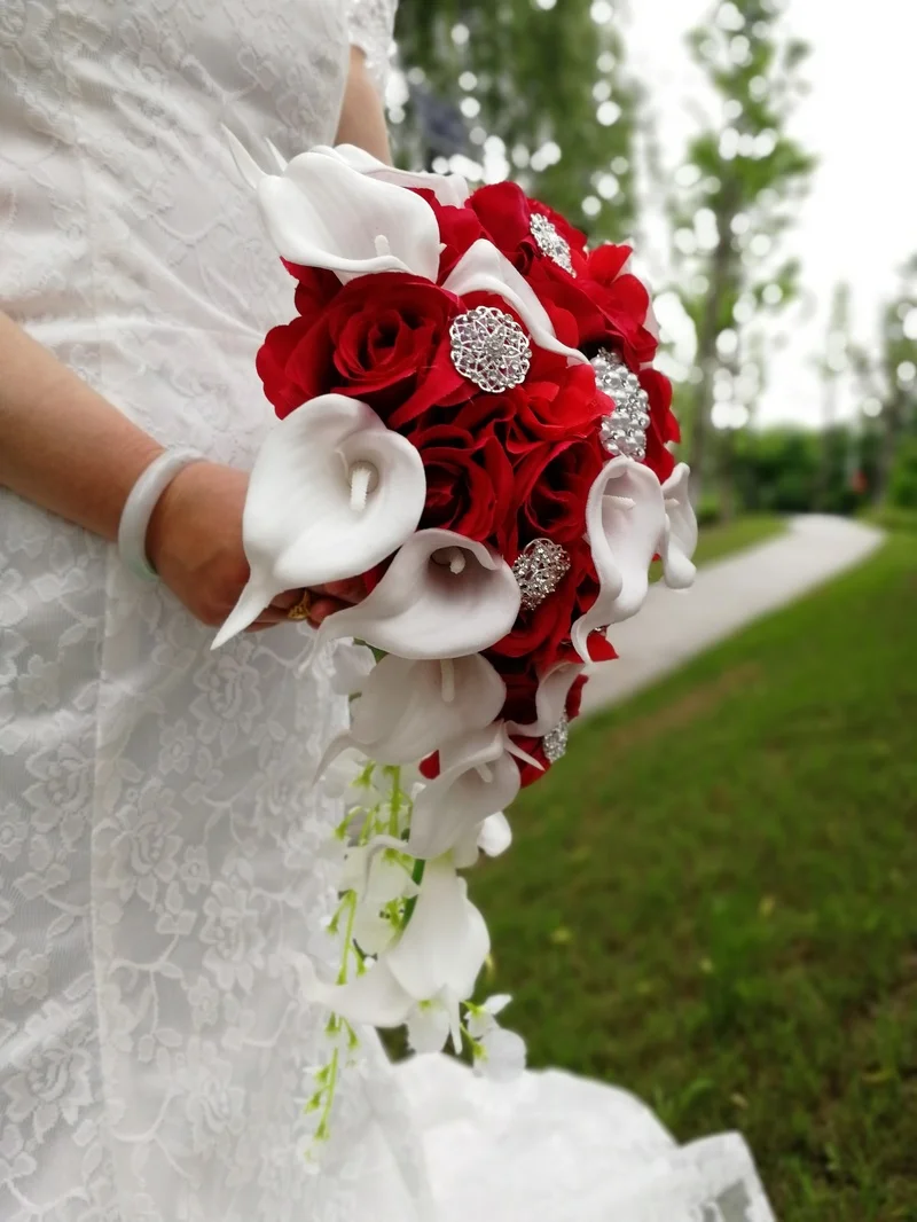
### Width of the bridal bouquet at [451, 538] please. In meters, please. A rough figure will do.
0.22 meters

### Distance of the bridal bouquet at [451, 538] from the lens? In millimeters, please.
697 millimeters

